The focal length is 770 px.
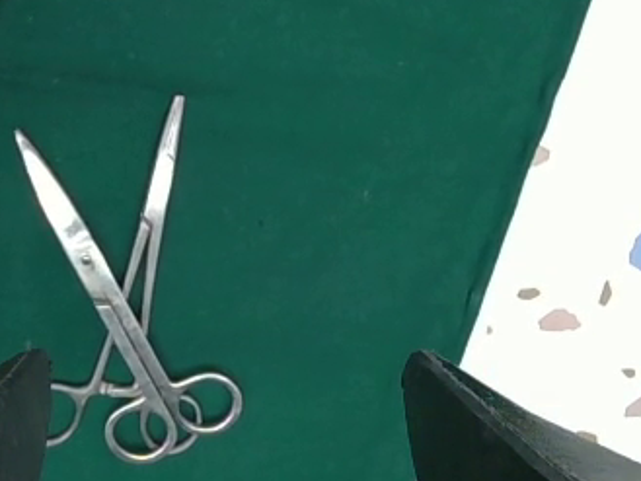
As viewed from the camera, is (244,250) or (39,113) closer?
(39,113)

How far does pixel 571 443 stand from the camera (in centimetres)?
10.0

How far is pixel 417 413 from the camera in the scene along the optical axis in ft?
0.46

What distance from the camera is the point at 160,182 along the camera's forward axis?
25.3 cm

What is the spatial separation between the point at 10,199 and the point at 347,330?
13.4 centimetres

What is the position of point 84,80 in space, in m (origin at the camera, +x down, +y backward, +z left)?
(-0.049, -0.233, 0.073)

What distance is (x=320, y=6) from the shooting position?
246mm

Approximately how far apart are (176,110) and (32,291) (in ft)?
0.26

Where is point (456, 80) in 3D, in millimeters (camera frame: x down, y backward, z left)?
(-54, -270, -46)

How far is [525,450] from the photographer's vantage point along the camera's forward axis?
0.10 metres

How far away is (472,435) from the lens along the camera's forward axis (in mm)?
110

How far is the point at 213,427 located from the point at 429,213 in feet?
0.38

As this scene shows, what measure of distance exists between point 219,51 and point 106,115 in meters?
0.04

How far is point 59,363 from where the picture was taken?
0.877 ft

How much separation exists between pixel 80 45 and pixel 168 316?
99mm

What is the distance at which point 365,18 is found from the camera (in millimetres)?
252

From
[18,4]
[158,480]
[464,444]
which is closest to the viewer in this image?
[464,444]

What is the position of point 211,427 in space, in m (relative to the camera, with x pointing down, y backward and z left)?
(0.073, -0.295, 0.043)

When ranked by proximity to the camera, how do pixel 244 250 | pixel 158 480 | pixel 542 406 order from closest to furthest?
pixel 244 250, pixel 158 480, pixel 542 406

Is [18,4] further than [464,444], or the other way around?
[18,4]

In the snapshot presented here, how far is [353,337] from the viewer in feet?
0.98

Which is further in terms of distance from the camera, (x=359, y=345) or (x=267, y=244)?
(x=359, y=345)

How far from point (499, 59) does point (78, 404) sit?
0.636 feet
